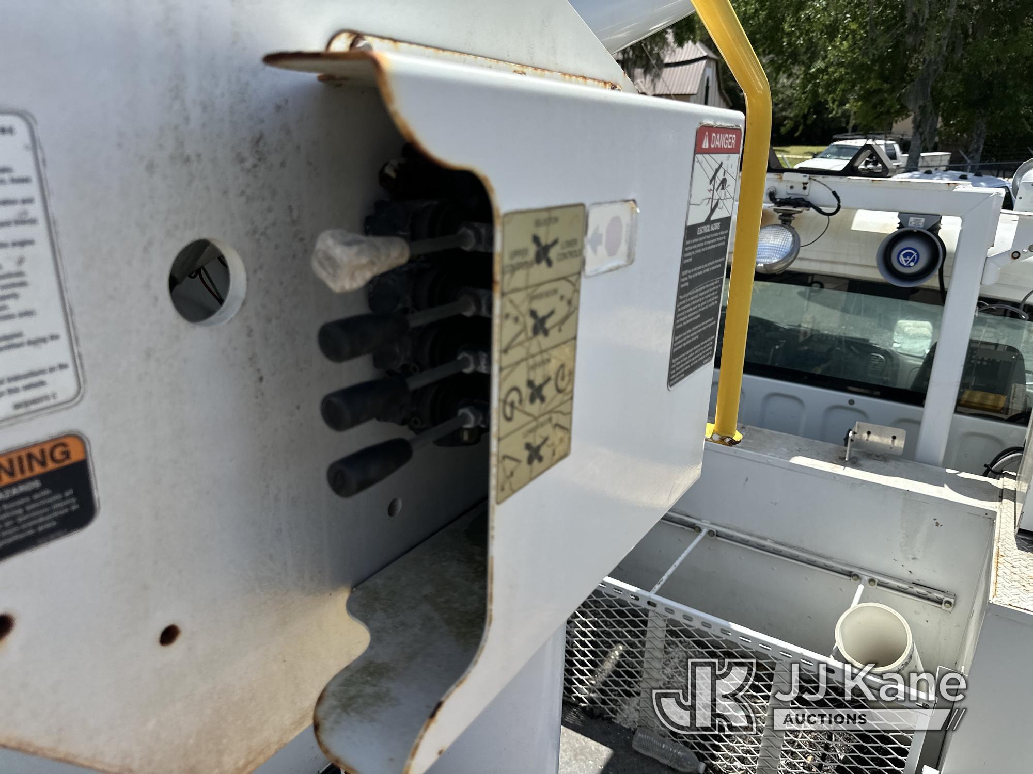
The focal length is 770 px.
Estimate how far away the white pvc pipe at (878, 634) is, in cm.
252.3
